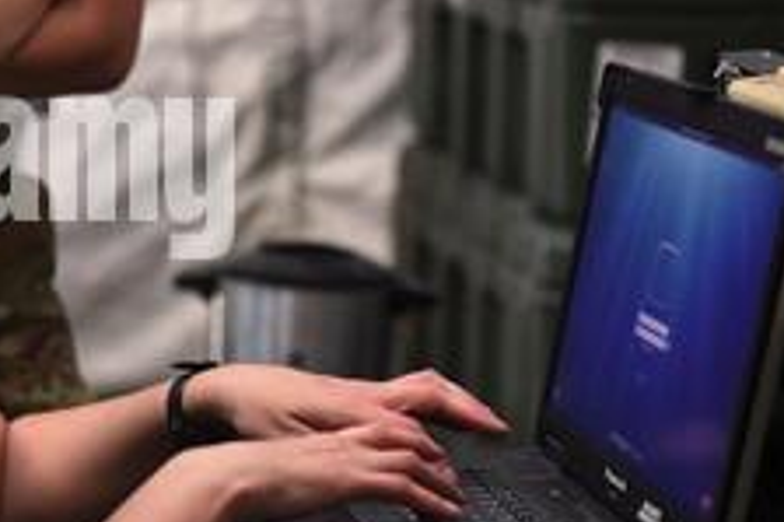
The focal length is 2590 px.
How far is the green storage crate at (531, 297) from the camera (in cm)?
348.6
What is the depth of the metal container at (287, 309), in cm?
356.4
